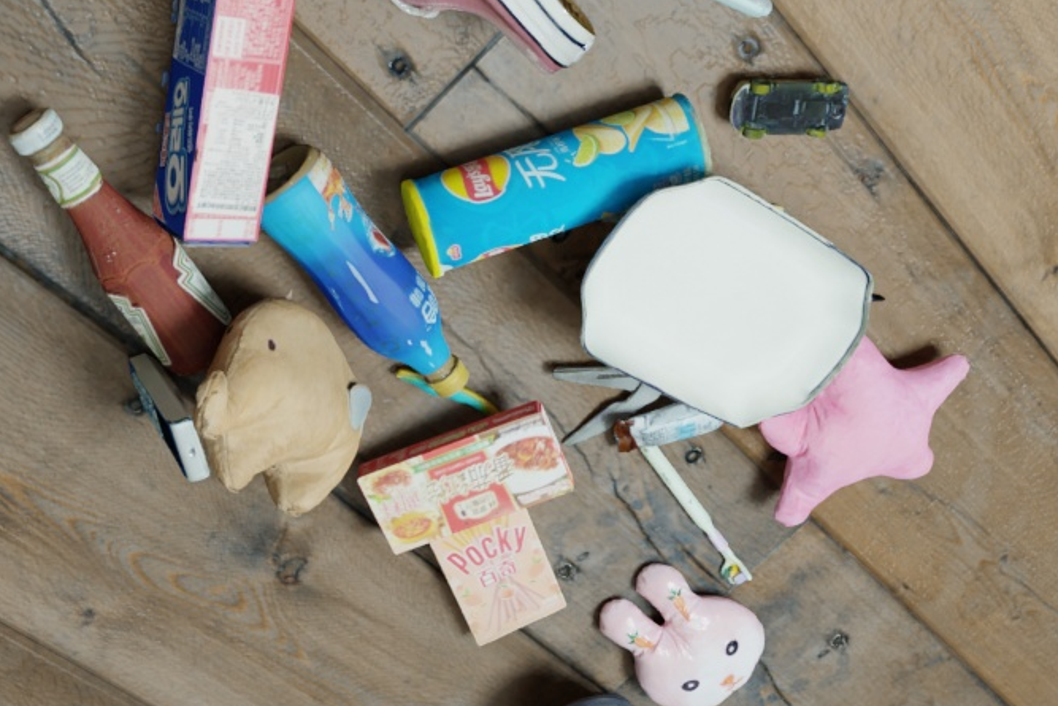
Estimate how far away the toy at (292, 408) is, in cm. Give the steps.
Opposite edges: (315, 312), (230, 491)
Actual span across the view ≈ 13.5 cm
Span in pixels = √((315 − 230)² + (491 − 312)²) = 198 px
Focal length ≈ 1460 px
Depth = focal length × actual span / span in pixels = 1460 × 13.5 / 198 = 99.5 cm
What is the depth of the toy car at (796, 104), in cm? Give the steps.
Opposite edges: (727, 107), (847, 107)
Actual span across the view ≈ 8.7 cm
Span in pixels = 847 − 727 = 120 px
Depth = focal length × actual span / span in pixels = 1460 × 8.7 / 120 = 105.8 cm
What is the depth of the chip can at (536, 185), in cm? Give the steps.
Opposite edges: (410, 230), (702, 131)
Actual span across the view ≈ 21.8 cm
Span in pixels = √((702 − 410)² + (230 − 131)²) = 308 px
Depth = focal length × actual span / span in pixels = 1460 × 21.8 / 308 = 103.3 cm
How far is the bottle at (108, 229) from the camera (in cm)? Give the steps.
Opposite edges: (23, 116), (213, 358)
Actual span across the view ≈ 20.7 cm
Span in pixels = √((213 − 23)² + (358 − 116)²) = 308 px
Depth = focal length × actual span / span in pixels = 1460 × 20.7 / 308 = 98.1 cm
